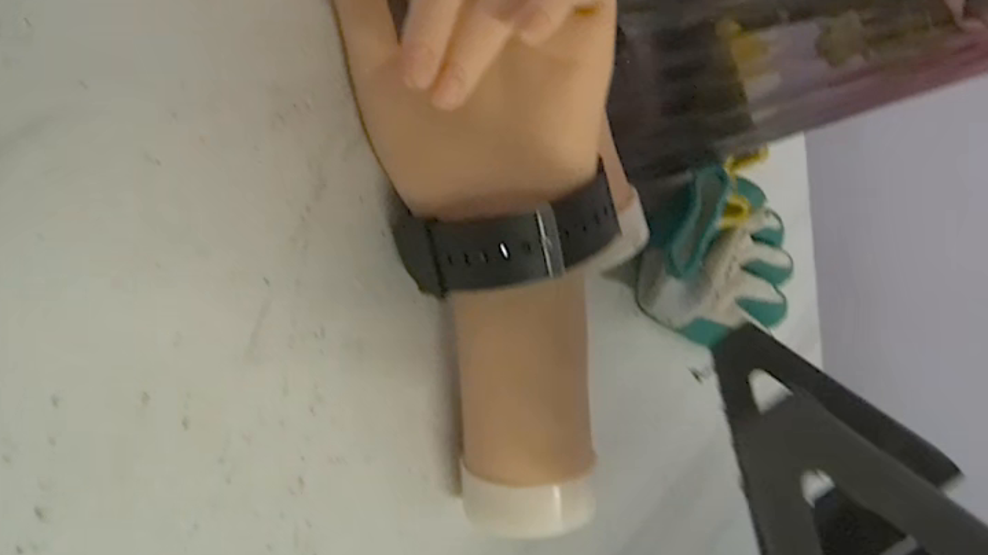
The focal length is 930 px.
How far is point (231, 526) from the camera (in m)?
0.265
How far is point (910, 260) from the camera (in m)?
0.695
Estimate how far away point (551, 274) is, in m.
0.308
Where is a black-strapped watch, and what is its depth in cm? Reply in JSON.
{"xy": [507, 250], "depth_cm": 30.6}
